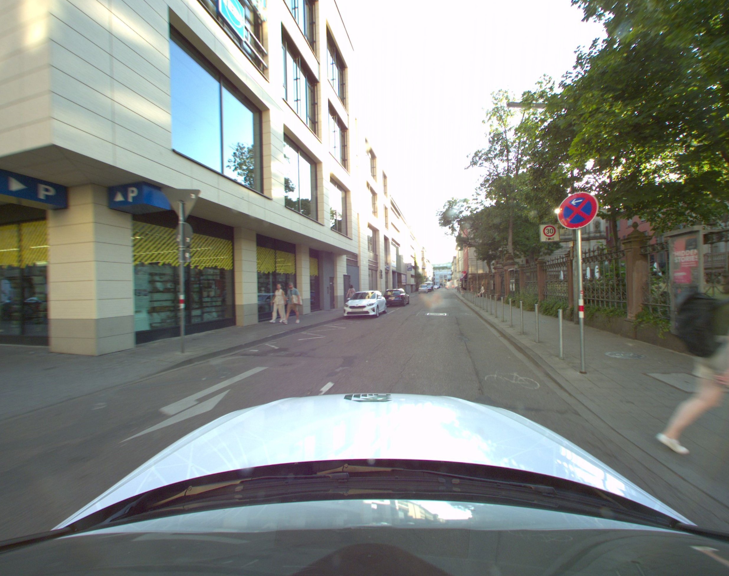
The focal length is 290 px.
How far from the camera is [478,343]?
746 cm

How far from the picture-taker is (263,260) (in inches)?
512

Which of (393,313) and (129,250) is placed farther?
(393,313)

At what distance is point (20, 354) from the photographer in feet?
22.2

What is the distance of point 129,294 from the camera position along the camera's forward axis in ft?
23.0

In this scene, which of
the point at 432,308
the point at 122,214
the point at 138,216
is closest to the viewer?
the point at 122,214

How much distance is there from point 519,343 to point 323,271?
13582mm

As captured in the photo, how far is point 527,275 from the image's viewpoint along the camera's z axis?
16.4m

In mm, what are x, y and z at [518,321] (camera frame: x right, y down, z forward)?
(5677, 1228, 10593)

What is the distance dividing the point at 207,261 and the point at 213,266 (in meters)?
0.23

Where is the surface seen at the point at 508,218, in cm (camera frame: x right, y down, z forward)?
(1266, -600, 2513)

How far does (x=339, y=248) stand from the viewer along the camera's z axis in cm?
1827

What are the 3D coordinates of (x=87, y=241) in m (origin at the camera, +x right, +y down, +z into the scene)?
(-6.28, -1.04, 6.43)

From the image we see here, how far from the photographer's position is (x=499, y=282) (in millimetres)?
24040

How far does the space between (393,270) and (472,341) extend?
36.8 m

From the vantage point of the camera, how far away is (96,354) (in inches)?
252

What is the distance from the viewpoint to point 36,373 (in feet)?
17.0

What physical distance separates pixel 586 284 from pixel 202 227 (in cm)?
1312

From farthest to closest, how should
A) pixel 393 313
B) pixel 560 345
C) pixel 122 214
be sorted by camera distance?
pixel 393 313
pixel 122 214
pixel 560 345

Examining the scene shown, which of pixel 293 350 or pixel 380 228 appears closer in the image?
pixel 293 350

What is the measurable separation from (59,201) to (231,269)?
17.1ft

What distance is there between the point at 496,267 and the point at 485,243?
6.36 m

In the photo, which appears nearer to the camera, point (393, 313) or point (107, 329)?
point (107, 329)
